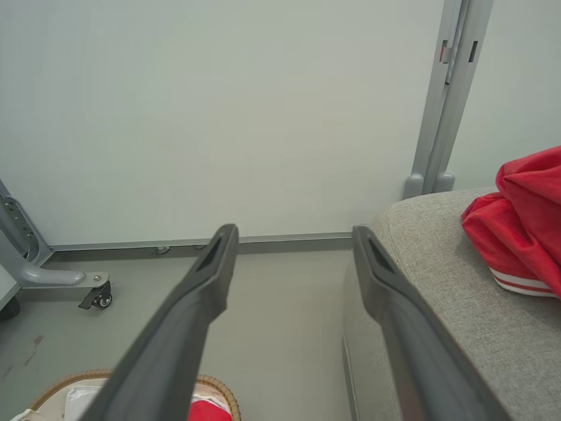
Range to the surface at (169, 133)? 59.5 centimeters
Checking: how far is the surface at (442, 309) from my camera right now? 24.4 centimeters
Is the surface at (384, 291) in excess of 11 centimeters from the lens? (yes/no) No
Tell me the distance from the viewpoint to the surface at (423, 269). 28.3 centimeters
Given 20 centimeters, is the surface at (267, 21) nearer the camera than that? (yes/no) No
